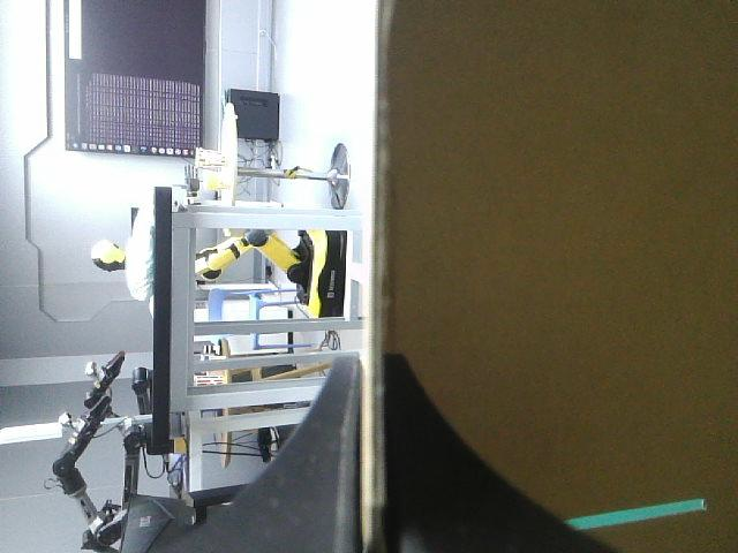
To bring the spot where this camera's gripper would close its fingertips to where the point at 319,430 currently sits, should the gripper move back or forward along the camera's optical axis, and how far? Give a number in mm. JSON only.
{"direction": "back", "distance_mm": 33}

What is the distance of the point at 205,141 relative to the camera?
534.3 centimetres

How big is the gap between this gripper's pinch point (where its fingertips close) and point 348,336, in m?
3.125

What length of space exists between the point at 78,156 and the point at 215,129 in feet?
3.893

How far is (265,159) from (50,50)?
1.987 meters

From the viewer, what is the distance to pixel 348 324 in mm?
2940

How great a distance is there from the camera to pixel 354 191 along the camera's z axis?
329.4 centimetres

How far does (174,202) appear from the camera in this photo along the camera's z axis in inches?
63.89

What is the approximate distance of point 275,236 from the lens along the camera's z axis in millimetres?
3519

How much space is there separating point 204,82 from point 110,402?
391.0 centimetres

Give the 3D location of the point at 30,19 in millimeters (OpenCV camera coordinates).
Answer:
(-2785, -1913, 4804)

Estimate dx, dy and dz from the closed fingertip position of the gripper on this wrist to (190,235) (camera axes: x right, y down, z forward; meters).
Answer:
(-0.513, -0.068, 1.563)

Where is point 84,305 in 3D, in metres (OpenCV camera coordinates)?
(-2.539, 0.529, 5.219)

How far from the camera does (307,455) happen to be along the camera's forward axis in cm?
8.0

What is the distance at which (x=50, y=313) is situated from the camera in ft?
16.889

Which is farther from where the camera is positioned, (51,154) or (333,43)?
(51,154)

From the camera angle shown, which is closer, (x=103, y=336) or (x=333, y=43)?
(x=333, y=43)

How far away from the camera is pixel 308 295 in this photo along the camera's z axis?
3.461m

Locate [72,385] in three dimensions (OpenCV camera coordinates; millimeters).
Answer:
(-2630, 1241, 5180)

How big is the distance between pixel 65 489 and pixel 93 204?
12.779 feet

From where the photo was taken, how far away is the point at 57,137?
196.11 inches

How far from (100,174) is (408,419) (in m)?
5.598

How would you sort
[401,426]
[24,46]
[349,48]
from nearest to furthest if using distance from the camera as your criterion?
1. [401,426]
2. [349,48]
3. [24,46]

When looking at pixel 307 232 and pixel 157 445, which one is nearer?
pixel 157 445

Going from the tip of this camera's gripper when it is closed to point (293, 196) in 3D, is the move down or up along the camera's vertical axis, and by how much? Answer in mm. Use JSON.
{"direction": "up", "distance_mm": 447}

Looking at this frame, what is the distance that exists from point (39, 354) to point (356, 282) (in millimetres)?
3708

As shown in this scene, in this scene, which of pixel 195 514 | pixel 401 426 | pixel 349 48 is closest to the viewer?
pixel 401 426
